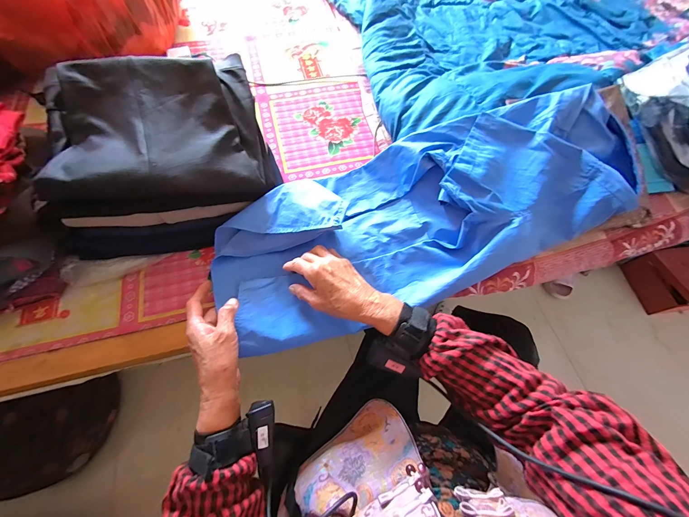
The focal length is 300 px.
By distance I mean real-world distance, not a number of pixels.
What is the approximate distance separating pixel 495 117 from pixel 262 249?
44.9 cm

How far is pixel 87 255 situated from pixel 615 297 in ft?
5.58

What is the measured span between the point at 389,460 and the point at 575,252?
17.68 inches

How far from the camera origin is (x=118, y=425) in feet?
2.95

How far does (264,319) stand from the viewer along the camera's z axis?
43.6 cm

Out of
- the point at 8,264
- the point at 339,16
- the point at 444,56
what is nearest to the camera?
the point at 8,264

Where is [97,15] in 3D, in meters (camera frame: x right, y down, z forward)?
(-0.467, -0.459, 0.561)

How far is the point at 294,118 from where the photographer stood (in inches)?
25.59

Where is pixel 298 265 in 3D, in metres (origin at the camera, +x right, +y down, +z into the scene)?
(-0.065, 0.011, 0.419)

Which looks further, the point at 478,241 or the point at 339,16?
the point at 339,16

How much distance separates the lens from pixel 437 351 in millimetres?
346

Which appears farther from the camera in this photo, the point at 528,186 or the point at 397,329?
the point at 528,186

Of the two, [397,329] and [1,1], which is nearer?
[397,329]

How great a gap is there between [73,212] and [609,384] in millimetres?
1615

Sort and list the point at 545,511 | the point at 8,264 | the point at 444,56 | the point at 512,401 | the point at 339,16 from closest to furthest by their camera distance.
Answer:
the point at 545,511 < the point at 512,401 < the point at 8,264 < the point at 444,56 < the point at 339,16

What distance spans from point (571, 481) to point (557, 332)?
109.3 cm

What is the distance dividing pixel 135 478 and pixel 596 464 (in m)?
1.15

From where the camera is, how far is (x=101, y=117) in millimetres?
412

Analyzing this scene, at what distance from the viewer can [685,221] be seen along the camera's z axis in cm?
54.4

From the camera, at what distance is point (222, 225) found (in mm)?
471

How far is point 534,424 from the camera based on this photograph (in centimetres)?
30.5

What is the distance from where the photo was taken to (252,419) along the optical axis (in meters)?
0.36

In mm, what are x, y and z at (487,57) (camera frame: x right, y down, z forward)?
(342, -482, 710)
